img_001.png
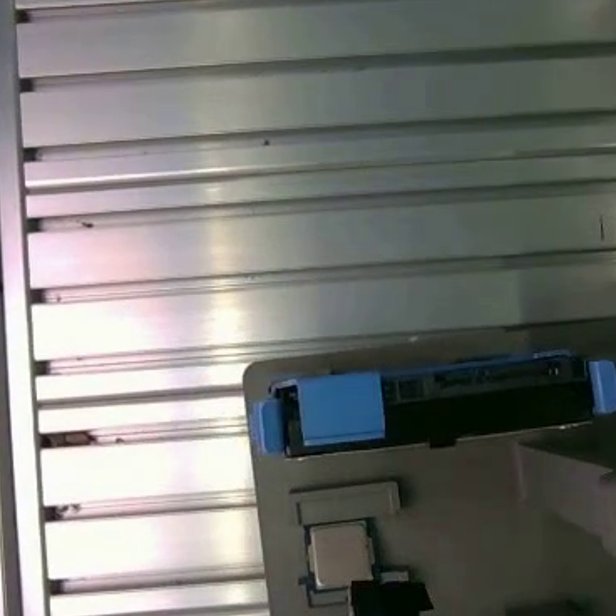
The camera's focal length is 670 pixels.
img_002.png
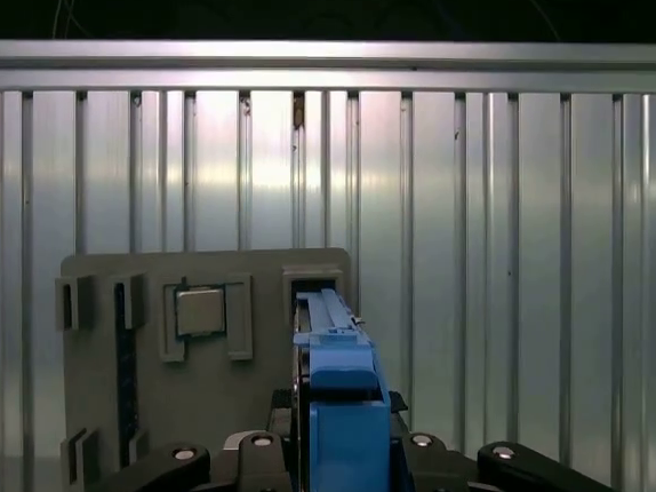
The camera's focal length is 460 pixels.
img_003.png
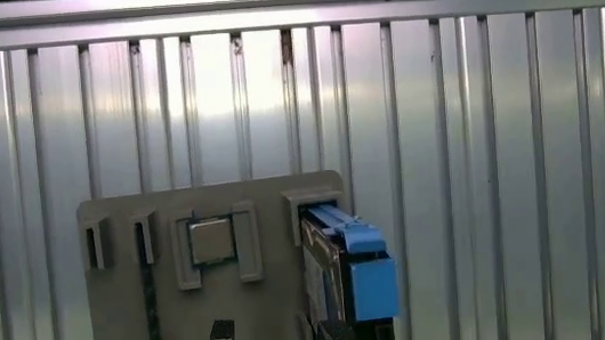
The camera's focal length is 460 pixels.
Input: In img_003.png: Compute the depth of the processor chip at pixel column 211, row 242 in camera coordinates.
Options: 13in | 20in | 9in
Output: 13in
